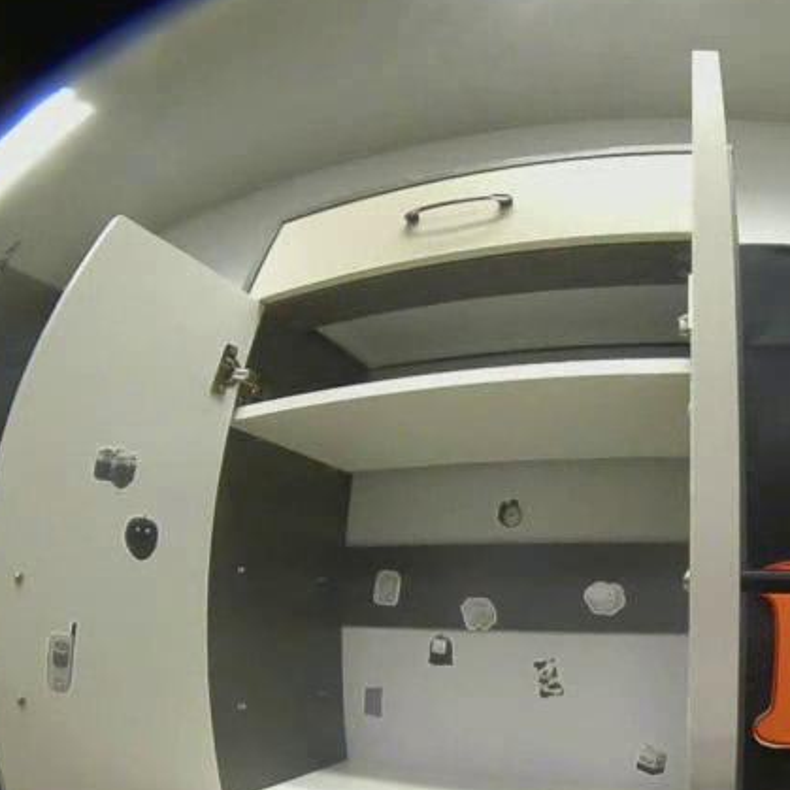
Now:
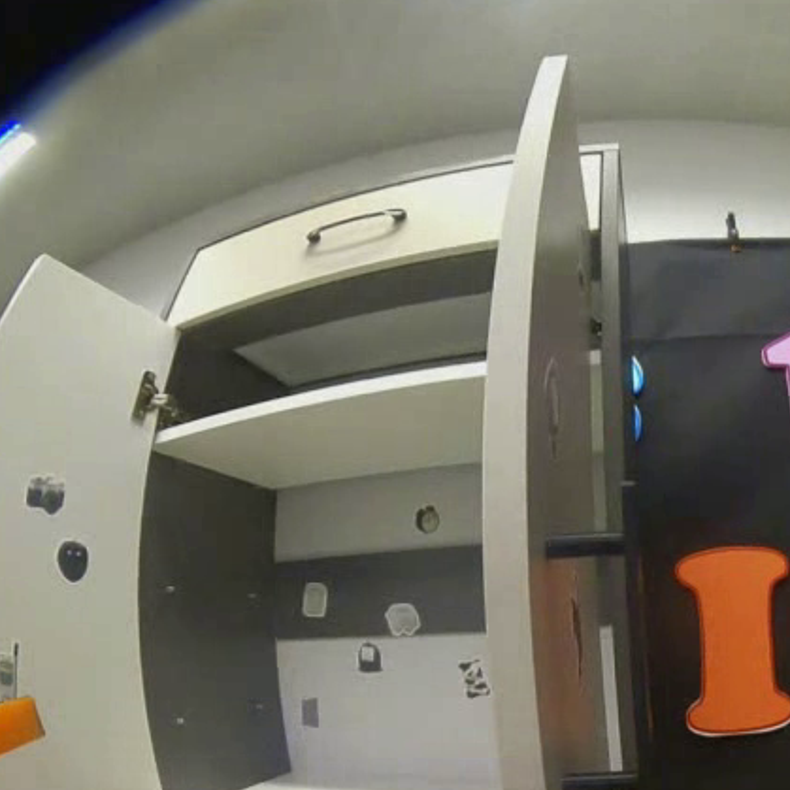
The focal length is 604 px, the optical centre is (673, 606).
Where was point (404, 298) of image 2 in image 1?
[504, 287]
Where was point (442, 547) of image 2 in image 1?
[525, 542]
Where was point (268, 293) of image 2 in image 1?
[362, 271]
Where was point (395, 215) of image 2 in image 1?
[500, 201]
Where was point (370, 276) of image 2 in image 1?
[473, 261]
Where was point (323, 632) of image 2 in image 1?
[393, 621]
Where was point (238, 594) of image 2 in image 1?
[305, 578]
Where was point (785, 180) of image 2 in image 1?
out of view
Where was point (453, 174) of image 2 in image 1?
[556, 163]
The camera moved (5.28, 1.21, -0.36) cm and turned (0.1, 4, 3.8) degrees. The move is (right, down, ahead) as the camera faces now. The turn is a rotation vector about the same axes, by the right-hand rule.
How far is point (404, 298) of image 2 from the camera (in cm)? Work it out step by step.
In image 1: (504, 287)
Lens distortion: too large to triangulate
Depth by eye ≈ 54.3 cm
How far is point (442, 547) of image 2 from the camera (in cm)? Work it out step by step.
In image 1: (525, 542)
Lens distortion: too large to triangulate
Depth by eye ≈ 76.3 cm
